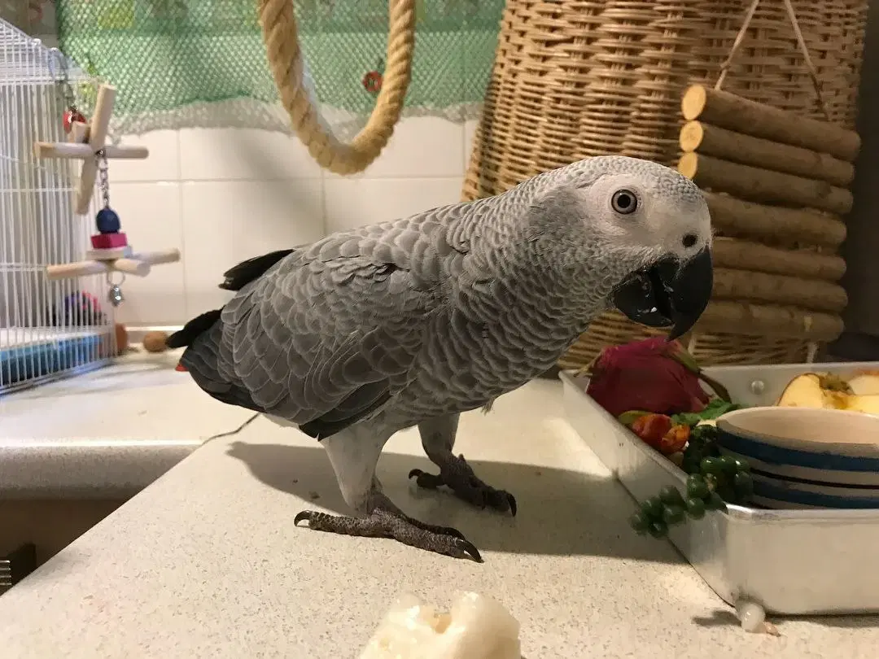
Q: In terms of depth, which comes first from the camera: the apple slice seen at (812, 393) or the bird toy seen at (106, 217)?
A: The apple slice sits closer.
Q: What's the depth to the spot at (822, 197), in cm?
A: Looks like 80.4 centimetres.
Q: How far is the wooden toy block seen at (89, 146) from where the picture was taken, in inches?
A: Approximately 35.2 inches.
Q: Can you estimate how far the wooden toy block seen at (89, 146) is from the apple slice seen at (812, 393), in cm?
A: approx 69.3 centimetres
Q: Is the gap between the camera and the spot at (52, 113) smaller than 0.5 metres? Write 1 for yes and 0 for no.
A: 0
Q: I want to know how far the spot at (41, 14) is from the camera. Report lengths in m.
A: About 1.004 metres from the camera.
